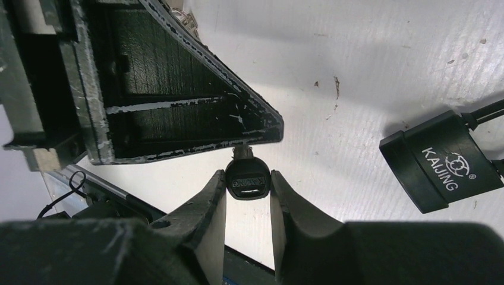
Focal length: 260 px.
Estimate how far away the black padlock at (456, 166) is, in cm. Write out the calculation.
Actual span ≈ 5.4 cm
Endpoints: (438, 116), (468, 197)
Span in the image = √((468 - 438)² + (197 - 116)²) = 86 px
Depth = focal length × actual span / span in the image = 260 × 5.4 / 86 = 16.3 cm
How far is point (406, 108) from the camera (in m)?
0.179
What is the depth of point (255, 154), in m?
0.263
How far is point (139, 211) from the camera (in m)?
0.425
